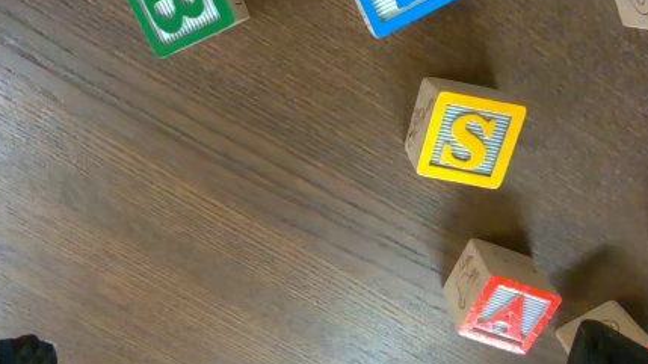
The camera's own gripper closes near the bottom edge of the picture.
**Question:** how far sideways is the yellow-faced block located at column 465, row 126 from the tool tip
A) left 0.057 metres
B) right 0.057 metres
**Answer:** B

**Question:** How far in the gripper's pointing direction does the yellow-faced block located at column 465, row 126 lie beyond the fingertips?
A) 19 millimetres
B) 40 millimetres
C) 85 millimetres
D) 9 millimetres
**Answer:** C

